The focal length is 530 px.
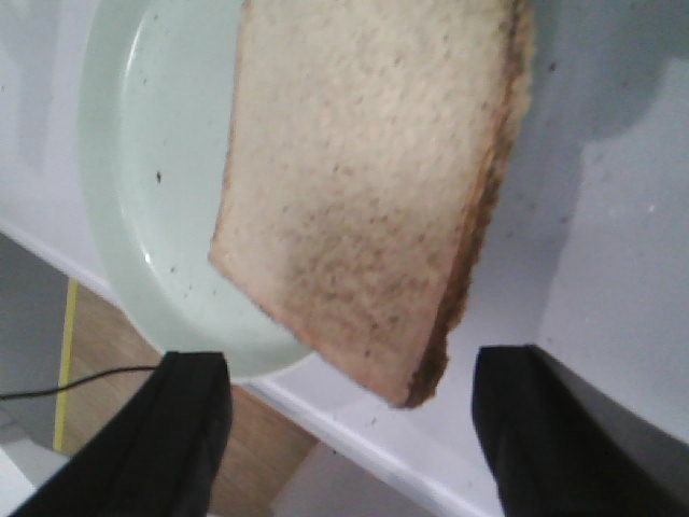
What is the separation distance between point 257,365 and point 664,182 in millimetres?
145

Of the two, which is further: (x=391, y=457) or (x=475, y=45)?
(x=391, y=457)

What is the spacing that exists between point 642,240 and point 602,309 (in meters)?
0.022

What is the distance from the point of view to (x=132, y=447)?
0.091 metres

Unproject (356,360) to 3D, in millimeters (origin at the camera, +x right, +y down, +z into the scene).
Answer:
(4, 31, 145)

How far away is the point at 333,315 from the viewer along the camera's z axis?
15.3 cm

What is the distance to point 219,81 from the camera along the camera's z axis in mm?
223

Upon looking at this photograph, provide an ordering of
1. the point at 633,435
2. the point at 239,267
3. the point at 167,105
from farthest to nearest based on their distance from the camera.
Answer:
the point at 167,105
the point at 239,267
the point at 633,435

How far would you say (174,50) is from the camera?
23.8 cm

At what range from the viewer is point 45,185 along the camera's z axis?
320 millimetres

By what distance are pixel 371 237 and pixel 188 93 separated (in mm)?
133

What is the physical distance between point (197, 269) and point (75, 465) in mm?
155

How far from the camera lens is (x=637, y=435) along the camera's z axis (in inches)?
3.26

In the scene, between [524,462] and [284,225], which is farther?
[284,225]

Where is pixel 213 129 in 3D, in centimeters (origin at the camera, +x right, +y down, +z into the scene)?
(-5.4, -5.0, 22.7)

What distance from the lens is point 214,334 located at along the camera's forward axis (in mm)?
229

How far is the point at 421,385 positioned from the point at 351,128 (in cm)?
7.3

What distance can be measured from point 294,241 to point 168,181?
0.348 feet

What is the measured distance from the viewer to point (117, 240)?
25.7 cm

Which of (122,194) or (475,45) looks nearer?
(475,45)

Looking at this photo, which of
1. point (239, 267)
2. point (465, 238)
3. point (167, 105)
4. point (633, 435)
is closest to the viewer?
point (633, 435)

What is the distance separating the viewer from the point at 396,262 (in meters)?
0.140

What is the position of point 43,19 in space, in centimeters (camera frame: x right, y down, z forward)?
(-17.0, -12.9, 30.5)
